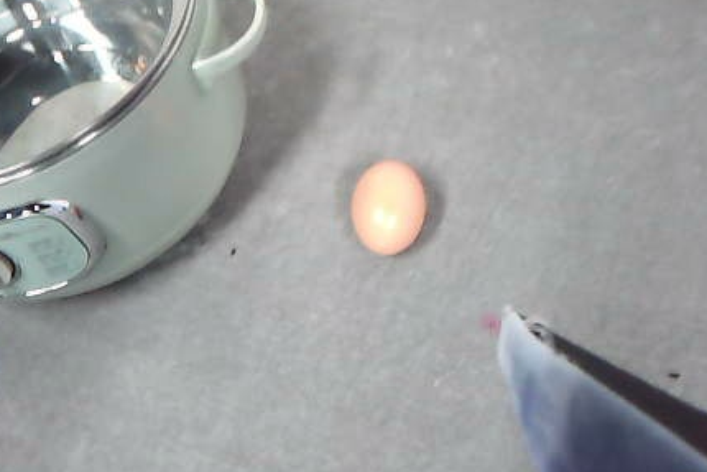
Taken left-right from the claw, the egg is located sixty-nine millimetres to the right.
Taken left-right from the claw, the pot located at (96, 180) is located eighty-four millimetres to the left.
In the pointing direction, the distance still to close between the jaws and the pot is two hundred thirty-three millimetres.
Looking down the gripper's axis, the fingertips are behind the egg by two hundred sixty-seven millimetres.
